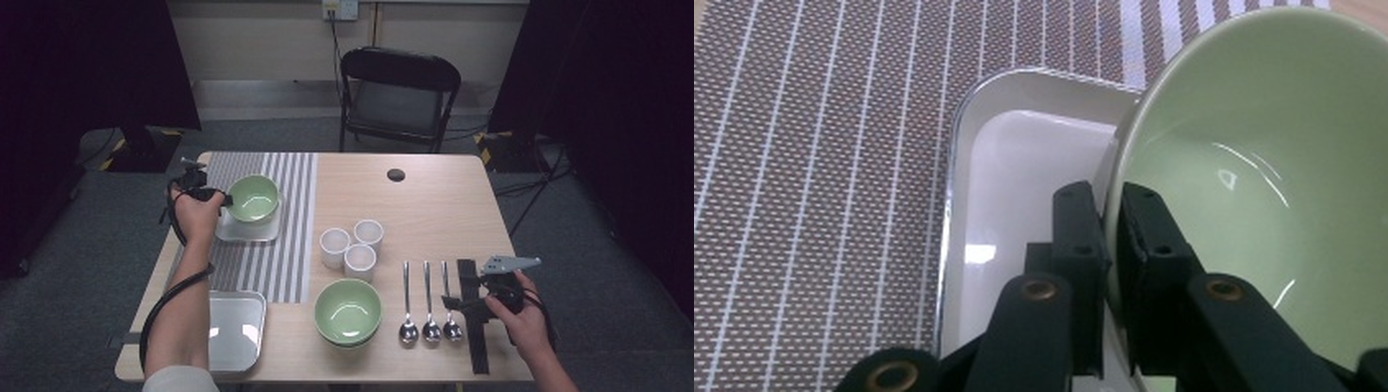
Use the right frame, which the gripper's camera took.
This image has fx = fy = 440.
pixel x=1048, y=329 camera depth:
63 mm
sensor-to-green bowl at x=1322, y=182 distance:
172 mm
line length pixel x=1160, y=215 to the green bowl at x=1322, y=182:
121 mm
point-to-point distance pixel x=778, y=317–pixel x=754, y=386:
18 mm
estimated depth of pixel x=1021, y=133:
167 mm
viewer distance to pixel x=778, y=317:
128 mm
pixel x=754, y=386 or pixel x=1160, y=215 farther away:
pixel x=754, y=386
pixel x=1162, y=156 depth estimate:
171 mm
